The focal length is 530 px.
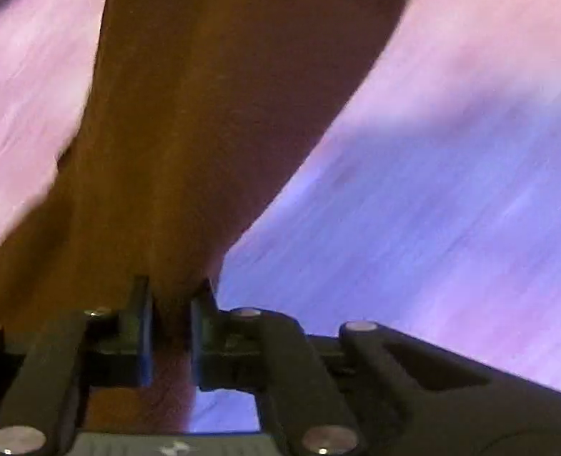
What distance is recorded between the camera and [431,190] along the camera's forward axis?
26.8cm

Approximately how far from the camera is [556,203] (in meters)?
0.24

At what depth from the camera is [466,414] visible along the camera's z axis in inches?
2.76

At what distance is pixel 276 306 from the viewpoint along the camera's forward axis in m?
0.27

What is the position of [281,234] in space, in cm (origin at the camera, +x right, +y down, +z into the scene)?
(0.0, 0.4, 28.6)

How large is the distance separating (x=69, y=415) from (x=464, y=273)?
207 millimetres

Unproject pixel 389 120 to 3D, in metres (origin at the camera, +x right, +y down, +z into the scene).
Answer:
(0.065, -0.061, 0.301)

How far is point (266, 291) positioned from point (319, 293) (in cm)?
2.8

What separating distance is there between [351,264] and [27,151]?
0.967 ft

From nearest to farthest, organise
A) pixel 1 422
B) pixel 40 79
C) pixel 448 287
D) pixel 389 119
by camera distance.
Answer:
pixel 1 422
pixel 448 287
pixel 389 119
pixel 40 79

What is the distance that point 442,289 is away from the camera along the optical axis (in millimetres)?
238

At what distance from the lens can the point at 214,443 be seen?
0.07 metres

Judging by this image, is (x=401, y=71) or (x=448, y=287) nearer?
(x=448, y=287)

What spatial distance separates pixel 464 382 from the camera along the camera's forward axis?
8.2cm

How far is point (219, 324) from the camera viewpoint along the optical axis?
4.02 inches

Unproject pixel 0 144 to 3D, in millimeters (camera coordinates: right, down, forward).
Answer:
(-251, -72, 425)

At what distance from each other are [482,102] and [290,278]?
0.15 metres

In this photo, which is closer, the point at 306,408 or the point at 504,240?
the point at 306,408

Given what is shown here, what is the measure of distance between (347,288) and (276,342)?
0.17m

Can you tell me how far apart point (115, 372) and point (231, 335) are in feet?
0.07

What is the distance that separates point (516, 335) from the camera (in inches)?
8.41

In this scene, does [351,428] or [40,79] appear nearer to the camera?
[351,428]

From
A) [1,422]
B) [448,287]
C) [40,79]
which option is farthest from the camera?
[40,79]
